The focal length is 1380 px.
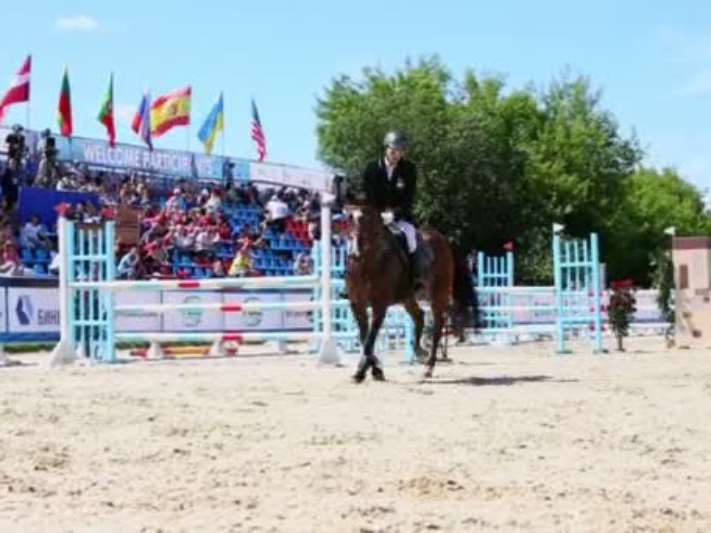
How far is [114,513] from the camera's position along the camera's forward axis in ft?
19.2

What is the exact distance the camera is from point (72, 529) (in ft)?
18.1

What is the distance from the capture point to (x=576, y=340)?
28.9 meters

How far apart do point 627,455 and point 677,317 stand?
53.2ft

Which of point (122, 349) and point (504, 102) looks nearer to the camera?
point (122, 349)

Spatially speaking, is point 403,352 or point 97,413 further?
point 403,352

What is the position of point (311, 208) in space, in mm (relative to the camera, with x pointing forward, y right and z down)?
(42609, -1374, -1807)

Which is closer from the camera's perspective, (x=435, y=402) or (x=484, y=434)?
(x=484, y=434)

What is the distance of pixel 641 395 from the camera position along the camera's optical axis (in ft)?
35.3

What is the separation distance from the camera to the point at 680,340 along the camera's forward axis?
75.2ft

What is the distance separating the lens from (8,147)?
105ft

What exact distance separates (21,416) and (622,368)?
7.66 metres

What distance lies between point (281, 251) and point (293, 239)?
85 cm

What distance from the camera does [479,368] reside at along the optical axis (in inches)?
598

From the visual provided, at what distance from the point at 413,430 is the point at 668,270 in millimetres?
19073

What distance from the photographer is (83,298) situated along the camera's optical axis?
18.4m

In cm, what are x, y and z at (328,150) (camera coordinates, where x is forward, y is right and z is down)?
(6108, -121, -515)

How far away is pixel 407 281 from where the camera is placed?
13.0 m

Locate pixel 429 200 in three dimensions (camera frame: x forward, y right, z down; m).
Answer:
(54.64, 2.93, -2.62)

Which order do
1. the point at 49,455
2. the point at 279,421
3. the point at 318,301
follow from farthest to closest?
1. the point at 318,301
2. the point at 279,421
3. the point at 49,455

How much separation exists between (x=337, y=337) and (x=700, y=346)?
27.0ft

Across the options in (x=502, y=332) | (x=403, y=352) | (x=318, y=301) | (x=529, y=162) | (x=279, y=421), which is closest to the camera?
(x=279, y=421)

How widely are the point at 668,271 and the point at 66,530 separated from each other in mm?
22054
